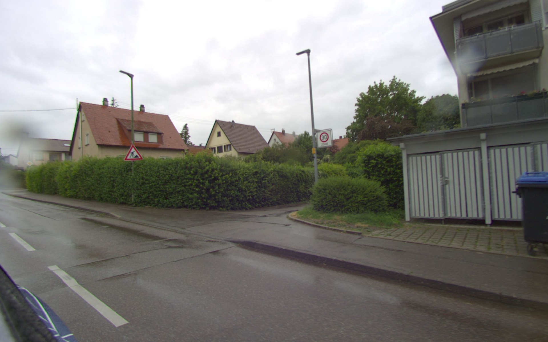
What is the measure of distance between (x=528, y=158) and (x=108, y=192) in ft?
54.0

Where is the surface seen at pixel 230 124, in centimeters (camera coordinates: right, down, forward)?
(-675, -750, 4872)

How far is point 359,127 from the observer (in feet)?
118

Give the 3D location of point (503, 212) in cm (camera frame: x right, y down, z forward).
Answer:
(525, 93, 640)

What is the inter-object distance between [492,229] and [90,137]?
34449 mm

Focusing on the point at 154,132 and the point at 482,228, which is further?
the point at 154,132

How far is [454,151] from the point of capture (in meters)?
6.95

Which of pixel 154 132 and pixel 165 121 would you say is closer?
pixel 154 132

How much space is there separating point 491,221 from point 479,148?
5.44 ft

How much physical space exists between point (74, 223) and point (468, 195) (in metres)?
11.8

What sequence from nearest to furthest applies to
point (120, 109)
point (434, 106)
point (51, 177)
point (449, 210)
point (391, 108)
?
point (449, 210) < point (51, 177) < point (434, 106) < point (120, 109) < point (391, 108)

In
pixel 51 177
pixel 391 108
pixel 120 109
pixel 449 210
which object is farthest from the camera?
pixel 391 108

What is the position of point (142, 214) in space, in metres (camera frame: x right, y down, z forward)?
(-5.72, 1.93, 12.81)

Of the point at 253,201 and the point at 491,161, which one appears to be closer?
the point at 491,161

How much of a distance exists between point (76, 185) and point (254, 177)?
473 inches

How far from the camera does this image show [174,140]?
3657 centimetres

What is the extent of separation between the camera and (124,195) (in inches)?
535

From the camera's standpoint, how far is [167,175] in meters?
12.6

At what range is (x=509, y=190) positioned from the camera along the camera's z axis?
20.7 ft

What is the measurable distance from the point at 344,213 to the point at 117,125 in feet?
105

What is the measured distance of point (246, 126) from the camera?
170ft

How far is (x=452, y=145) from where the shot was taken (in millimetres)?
6974

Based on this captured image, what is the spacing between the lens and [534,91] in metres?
12.5
